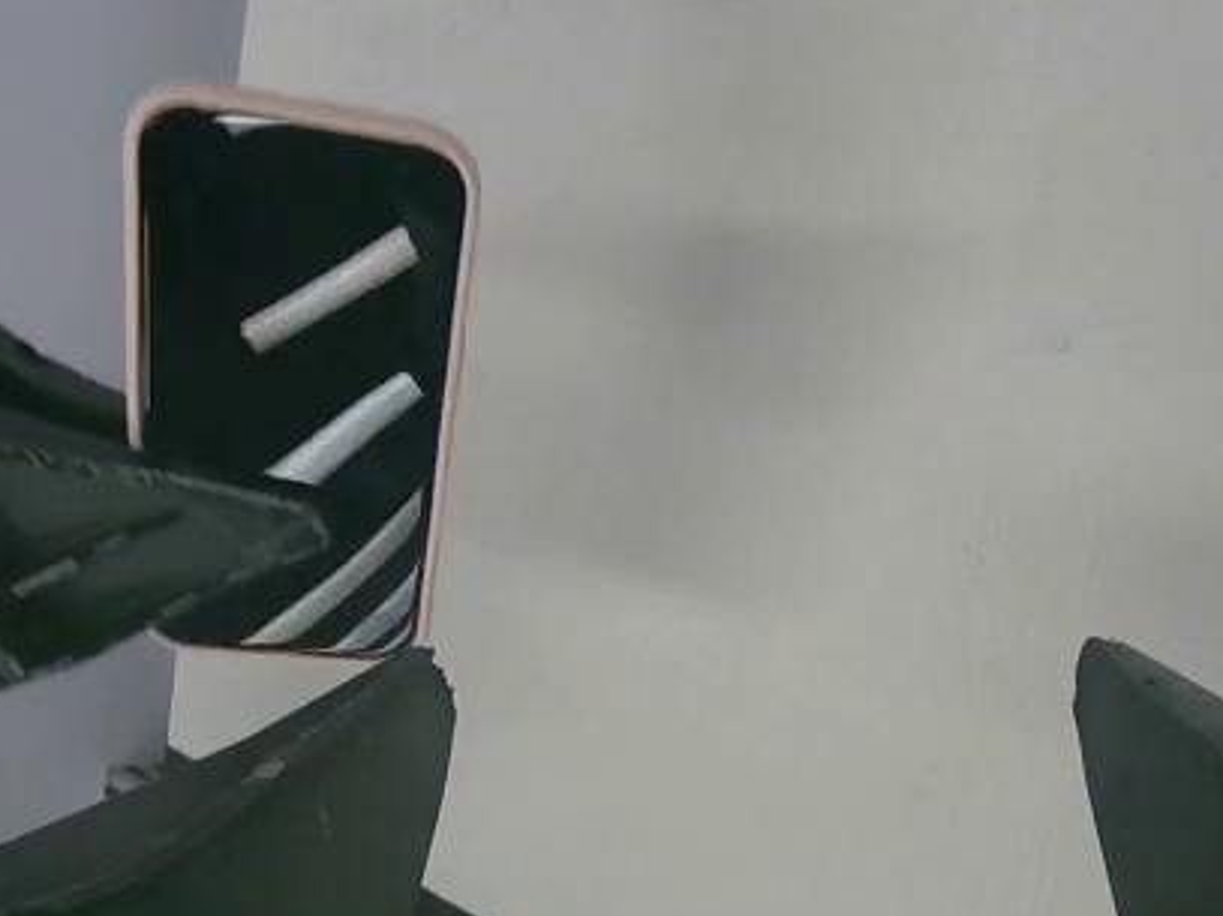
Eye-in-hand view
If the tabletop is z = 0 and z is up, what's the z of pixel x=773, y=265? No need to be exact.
0 cm
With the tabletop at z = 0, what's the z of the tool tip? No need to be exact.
26 cm
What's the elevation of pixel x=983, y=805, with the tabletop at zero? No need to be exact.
0 cm
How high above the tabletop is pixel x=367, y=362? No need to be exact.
22 cm
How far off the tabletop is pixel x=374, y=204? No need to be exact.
23 cm
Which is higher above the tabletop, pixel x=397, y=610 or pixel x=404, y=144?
pixel x=404, y=144
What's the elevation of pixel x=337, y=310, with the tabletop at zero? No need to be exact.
23 cm
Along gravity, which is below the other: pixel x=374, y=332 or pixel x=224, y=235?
pixel x=374, y=332
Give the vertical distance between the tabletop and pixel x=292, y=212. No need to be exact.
24 cm
